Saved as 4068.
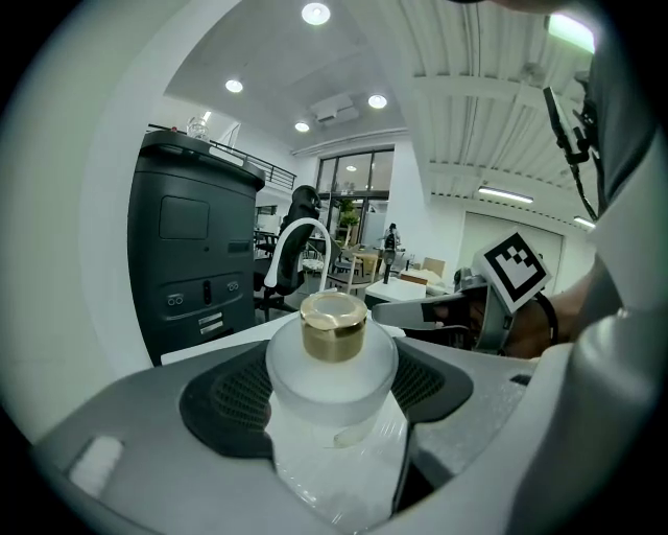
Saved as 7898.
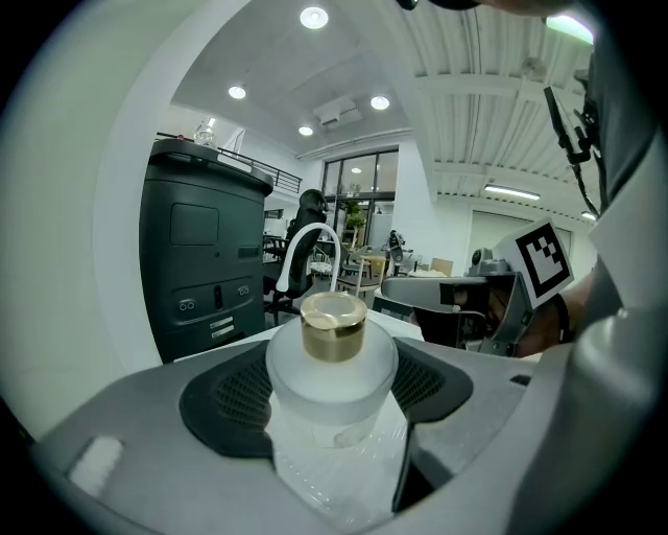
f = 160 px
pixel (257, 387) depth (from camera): 6 centimeters
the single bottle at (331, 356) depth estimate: 6 centimeters
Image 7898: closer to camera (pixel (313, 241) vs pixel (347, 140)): Pixel (313, 241)
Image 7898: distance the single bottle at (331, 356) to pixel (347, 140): 641 centimeters
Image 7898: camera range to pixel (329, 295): 7 centimeters
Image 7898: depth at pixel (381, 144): 448 centimeters
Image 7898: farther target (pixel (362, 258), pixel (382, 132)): Pixel (382, 132)
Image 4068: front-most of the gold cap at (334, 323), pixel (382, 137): The gold cap at (334, 323)
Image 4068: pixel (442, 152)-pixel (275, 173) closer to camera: Pixel (442, 152)
